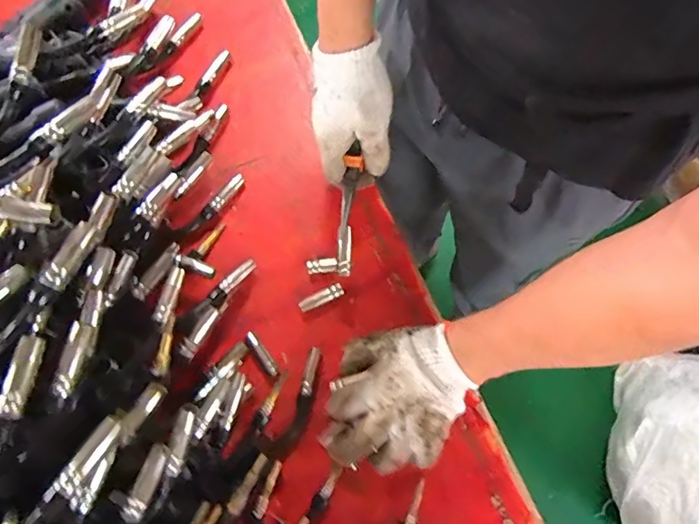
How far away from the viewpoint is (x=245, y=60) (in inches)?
24.84

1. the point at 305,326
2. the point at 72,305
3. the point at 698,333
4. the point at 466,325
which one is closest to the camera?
the point at 698,333

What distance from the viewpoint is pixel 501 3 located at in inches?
11.98

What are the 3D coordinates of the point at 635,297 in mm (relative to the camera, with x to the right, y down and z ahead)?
(186, 23, 309)

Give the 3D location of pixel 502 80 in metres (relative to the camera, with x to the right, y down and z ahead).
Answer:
(0.121, -0.144, 0.376)

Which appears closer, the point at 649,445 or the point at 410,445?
the point at 410,445

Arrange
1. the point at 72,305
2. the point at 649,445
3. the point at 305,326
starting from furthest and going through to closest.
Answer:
the point at 649,445 > the point at 305,326 > the point at 72,305

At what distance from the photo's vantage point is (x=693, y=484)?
0.862 meters

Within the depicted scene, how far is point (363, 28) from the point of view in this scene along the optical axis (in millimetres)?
408

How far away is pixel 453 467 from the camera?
50.6cm

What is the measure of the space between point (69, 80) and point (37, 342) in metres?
0.324

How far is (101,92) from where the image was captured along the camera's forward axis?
1.452 ft

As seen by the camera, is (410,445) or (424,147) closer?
(410,445)

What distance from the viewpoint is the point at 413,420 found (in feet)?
1.511

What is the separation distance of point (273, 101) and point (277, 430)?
1.331 ft

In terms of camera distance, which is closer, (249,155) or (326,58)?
(326,58)

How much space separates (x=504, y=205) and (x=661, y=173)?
181 millimetres

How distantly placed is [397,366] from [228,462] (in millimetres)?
191

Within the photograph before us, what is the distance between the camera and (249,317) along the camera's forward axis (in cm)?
54.2

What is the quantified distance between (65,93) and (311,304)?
352 mm

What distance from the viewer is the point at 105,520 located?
0.380 m

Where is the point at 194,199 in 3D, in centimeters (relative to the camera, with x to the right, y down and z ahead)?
(-19.2, -7.8, 58.6)

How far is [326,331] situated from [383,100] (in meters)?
0.261
